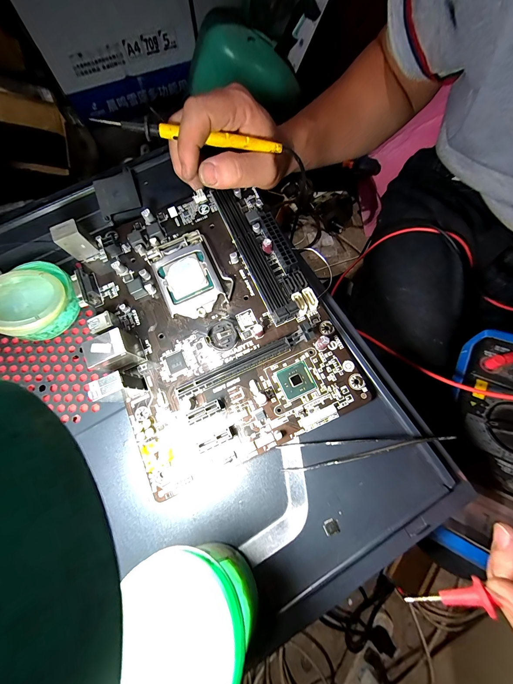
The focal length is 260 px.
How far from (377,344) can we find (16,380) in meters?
0.32

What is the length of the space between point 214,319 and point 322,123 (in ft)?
0.78

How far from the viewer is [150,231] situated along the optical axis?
0.23m

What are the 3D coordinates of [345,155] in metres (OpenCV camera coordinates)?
(0.107, -0.224, 0.315)

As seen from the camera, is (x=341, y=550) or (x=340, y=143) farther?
(x=340, y=143)

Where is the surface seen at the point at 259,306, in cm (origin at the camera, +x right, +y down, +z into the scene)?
(0.3, -2.8, 21.2)

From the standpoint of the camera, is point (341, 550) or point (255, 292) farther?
point (255, 292)

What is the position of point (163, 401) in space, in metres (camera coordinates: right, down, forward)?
(-0.070, 0.045, 0.198)

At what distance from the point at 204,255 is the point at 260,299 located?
6.1 cm

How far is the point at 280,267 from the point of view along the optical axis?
21.9 centimetres

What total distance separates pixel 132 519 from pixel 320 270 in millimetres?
676

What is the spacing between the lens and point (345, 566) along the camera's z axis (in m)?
0.16

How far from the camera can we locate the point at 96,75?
18.99 inches

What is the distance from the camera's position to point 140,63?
489mm

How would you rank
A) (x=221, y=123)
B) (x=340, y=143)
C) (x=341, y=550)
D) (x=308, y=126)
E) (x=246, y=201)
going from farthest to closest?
(x=340, y=143)
(x=308, y=126)
(x=246, y=201)
(x=221, y=123)
(x=341, y=550)

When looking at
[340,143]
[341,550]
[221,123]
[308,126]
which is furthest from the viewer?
[340,143]

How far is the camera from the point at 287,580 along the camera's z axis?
16.2cm

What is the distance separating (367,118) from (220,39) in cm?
33.1

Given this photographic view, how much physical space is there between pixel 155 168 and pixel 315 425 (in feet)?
0.91

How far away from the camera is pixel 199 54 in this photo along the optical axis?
1.460 ft

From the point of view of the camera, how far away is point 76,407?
201 mm

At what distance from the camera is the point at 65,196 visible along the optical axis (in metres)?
0.24

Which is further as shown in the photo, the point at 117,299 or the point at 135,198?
the point at 135,198
